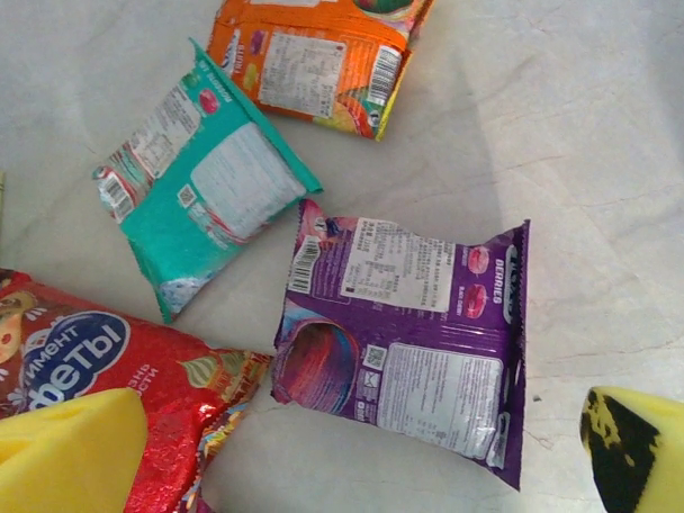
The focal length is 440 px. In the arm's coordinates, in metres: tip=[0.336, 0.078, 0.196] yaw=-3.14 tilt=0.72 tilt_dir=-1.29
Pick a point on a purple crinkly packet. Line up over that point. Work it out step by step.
Purple crinkly packet: at (401, 338)
Where the gripper would land: (426, 373)
Offset right in the image: about -0.012 m
Offset up in the image: about 0.018 m
Image right, in the arm's axes = (cos(yaw), sin(yaw)) = (cos(-3.14), sin(-3.14)) = (-1.000, -0.002)
Image up, in the arm's axes = (-sin(yaw), cos(yaw)) = (0.002, -1.000)
Move = offset right * image right + offset up * image up = -0.012 * (-1.000, -0.002) + 0.018 * (0.002, -1.000) = (0.012, -0.018) m
New position = tip + move = (0.336, 0.078) + (0.012, -0.018) = (0.348, 0.060) m
Distance to move = sqrt(0.012^2 + (-0.018)^2) = 0.022 m
Lined up already (within 0.02 m)? 0.022 >= 0.02, so no
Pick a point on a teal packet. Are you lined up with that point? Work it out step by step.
Teal packet: at (206, 174)
Where the gripper would land: (426, 373)
Offset right in the image: about -0.135 m
Offset up in the image: about 0.122 m
Image right, in the arm's axes = (cos(yaw), sin(yaw)) = (cos(-3.14), sin(-3.14)) = (-1.000, -0.002)
Image up, in the arm's axes = (-sin(yaw), cos(yaw)) = (0.002, -1.000)
Move = offset right * image right + offset up * image up = -0.135 * (-1.000, -0.002) + 0.122 * (0.002, -1.000) = (0.135, -0.122) m
New position = tip + move = (0.336, 0.078) + (0.135, -0.122) = (0.471, -0.044) m
Distance to move = sqrt(0.135^2 + (-0.122)^2) = 0.182 m
Lined up (within 0.02 m)? 0.182 >= 0.02, so no
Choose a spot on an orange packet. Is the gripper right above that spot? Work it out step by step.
Orange packet: at (313, 45)
Where the gripper would land: (426, 373)
Offset right in the image: about -0.065 m
Offset up in the image: about 0.209 m
Image right, in the arm's axes = (cos(yaw), sin(yaw)) = (cos(-3.14), sin(-3.14)) = (-1.000, -0.002)
Image up, in the arm's axes = (-sin(yaw), cos(yaw)) = (0.002, -1.000)
Move = offset right * image right + offset up * image up = -0.065 * (-1.000, -0.002) + 0.209 * (0.002, -1.000) = (0.065, -0.209) m
New position = tip + move = (0.336, 0.078) + (0.065, -0.209) = (0.401, -0.131) m
Distance to move = sqrt(0.065^2 + (-0.209)^2) = 0.219 m
Lined up (within 0.02 m)? 0.219 >= 0.02, so no
